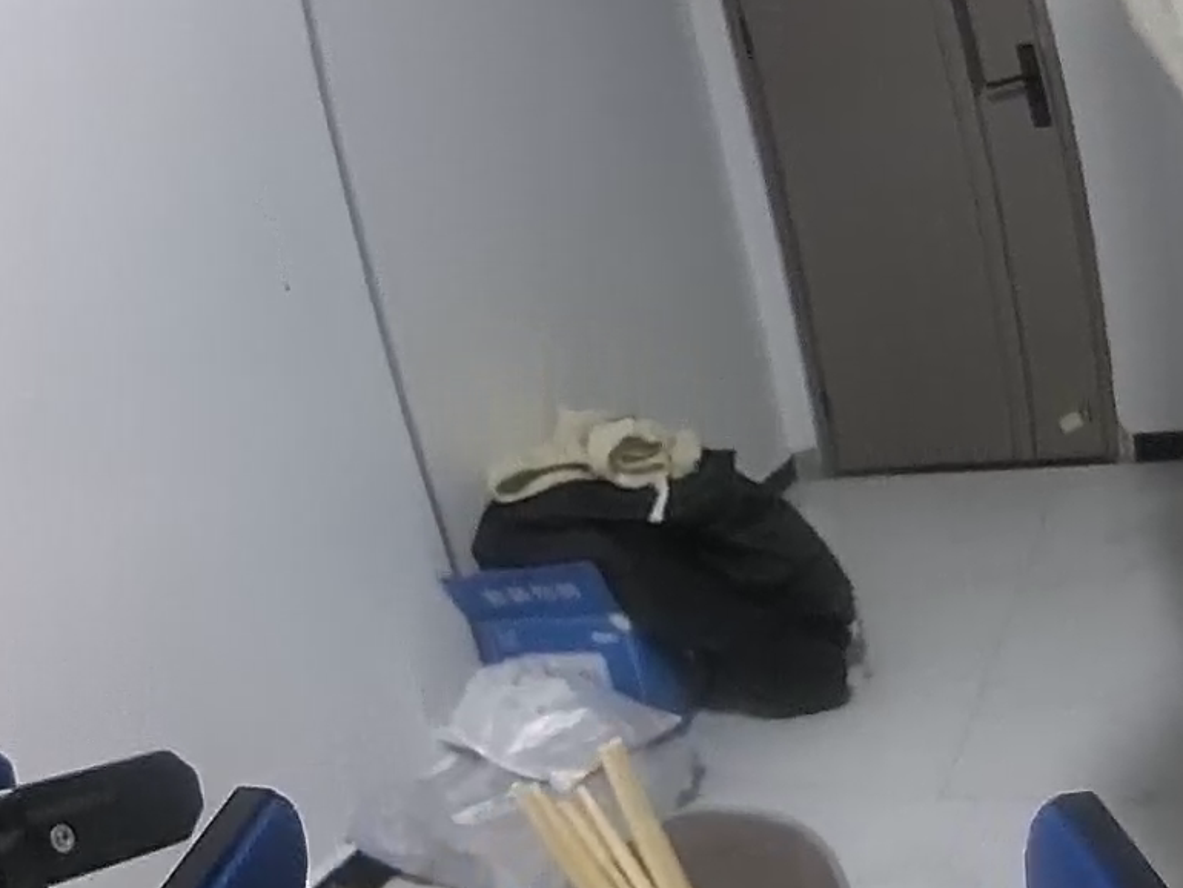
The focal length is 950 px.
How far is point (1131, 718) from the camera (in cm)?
126.9
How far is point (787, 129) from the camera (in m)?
2.396
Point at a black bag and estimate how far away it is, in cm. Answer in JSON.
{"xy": [736, 586], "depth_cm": 141.4}
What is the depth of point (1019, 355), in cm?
234.2
